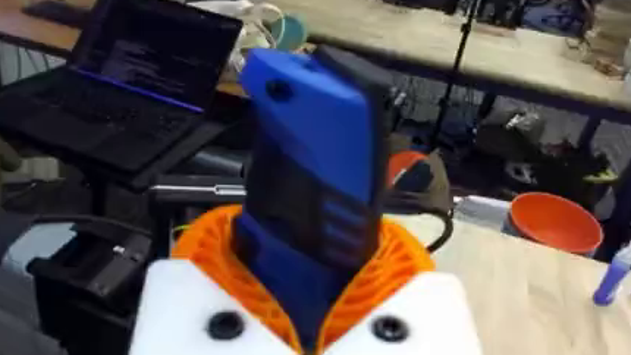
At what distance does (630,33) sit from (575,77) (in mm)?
405

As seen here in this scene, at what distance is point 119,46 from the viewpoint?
0.991 meters

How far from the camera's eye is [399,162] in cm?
109.4

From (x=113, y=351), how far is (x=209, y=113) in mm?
654

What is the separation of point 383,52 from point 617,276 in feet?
4.666

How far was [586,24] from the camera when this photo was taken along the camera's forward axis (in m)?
2.483

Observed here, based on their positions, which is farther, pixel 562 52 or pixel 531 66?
pixel 562 52

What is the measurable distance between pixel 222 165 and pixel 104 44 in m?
0.500

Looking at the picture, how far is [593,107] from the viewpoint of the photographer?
6.406 feet

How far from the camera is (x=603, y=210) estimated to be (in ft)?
8.097

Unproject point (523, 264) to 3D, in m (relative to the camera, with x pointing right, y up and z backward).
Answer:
(0.309, -0.131, -0.815)

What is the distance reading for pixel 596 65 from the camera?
89.00 inches

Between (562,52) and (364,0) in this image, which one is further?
(364,0)

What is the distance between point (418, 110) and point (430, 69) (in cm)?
101.7

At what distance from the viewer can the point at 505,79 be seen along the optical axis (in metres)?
1.986

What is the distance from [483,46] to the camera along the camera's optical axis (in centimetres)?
226.3

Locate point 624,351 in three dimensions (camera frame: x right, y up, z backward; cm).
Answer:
(38.9, -22.0, -69.2)

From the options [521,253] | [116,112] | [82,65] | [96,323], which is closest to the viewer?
[96,323]

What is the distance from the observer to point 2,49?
2117 mm

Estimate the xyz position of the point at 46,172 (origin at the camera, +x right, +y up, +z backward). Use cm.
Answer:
(-106.8, 2.1, -208.9)

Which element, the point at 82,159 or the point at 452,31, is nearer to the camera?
the point at 82,159

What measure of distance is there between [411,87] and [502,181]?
0.776 m

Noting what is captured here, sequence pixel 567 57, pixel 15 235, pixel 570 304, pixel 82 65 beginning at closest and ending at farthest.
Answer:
1. pixel 15 235
2. pixel 570 304
3. pixel 82 65
4. pixel 567 57
